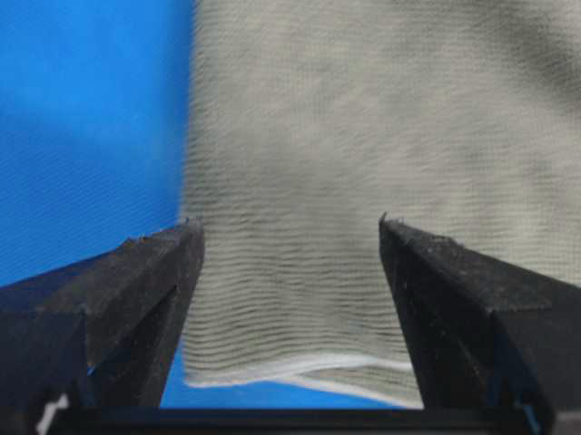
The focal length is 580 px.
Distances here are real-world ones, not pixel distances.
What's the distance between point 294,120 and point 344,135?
0.017 meters
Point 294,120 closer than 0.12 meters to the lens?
no
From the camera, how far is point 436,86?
0.192 meters
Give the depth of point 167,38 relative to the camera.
0.199 meters
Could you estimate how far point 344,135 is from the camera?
0.193 meters
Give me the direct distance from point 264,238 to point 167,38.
0.078 meters
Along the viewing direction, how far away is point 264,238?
0.184 meters
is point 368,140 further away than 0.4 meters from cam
no
